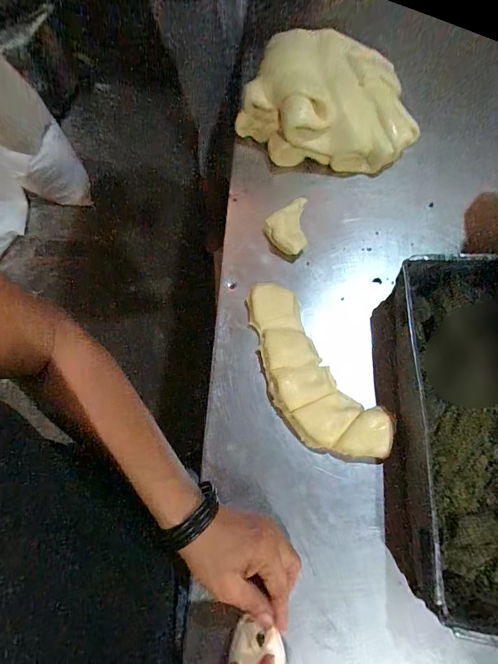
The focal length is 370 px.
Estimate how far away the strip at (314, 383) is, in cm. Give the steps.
Opposite edges: (249, 291), (385, 460)
Actual size ≈ 25.3 cm
Apparent size = √((385 − 249)² + (460 − 291)²) = 217 px
Depth = focal length × actual size / apparent size = 370 × 25.3 / 217 = 43.1 cm
